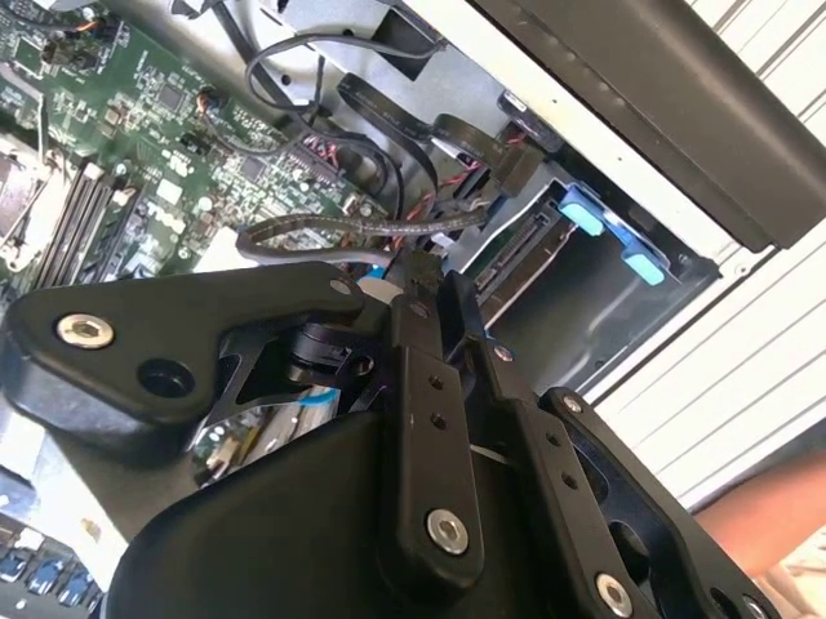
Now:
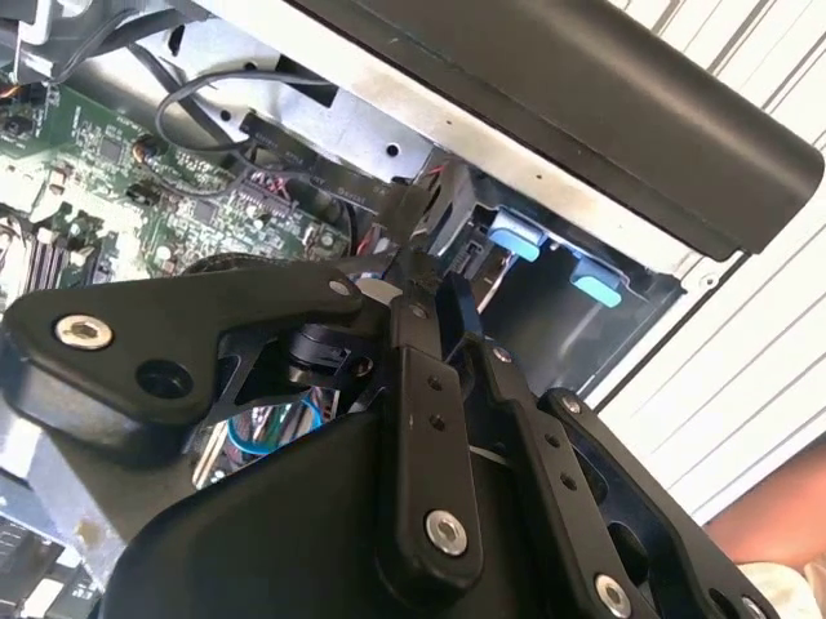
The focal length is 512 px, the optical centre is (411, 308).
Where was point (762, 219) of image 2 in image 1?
[795, 220]
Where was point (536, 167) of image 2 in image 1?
[619, 150]
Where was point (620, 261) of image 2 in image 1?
[667, 244]
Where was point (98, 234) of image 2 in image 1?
[143, 176]
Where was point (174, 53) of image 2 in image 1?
[280, 10]
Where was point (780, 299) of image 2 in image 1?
[762, 318]
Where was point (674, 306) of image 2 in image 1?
[708, 289]
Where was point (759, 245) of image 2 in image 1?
[789, 242]
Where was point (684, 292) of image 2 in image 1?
[720, 276]
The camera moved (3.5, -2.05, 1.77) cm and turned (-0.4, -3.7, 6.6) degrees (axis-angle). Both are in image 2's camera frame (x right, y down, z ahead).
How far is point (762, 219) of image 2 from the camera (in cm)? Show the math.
Same point in image 1: (795, 220)
Lens distortion: small
Corrected for the turn = (795, 220) rotated by (0.4, 3.7, -6.6) degrees = (836, 164)
Shift in x = 836 - 762 = 74 px
Pixels from centre = 836 - 411 = 425 px
Depth = (focal length × move right - pixels from centre × move ahead) / shift = (512 × 3.5 - 425 × 1.77) / 74 = (1792 - 752.25) / 74 = 1039.75 / 74 = 14.1 cm
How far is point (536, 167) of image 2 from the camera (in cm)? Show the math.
Same point in image 1: (619, 150)
Lens distortion: small
Corrected for the turn = (619, 150) rotated by (0.4, 3.7, -6.6) degrees = (638, 116)
Shift in x = 638 - 536 = 102 px
Pixels from centre = 638 - 411 = 227 px
Depth = (focal length × move right - pixels from centre × move ahead) / shift = (512 × 3.5 - 227 × 1.77) / 102 = (1792 - 401.79) / 102 = 1390.21 / 102 = 13.6 cm
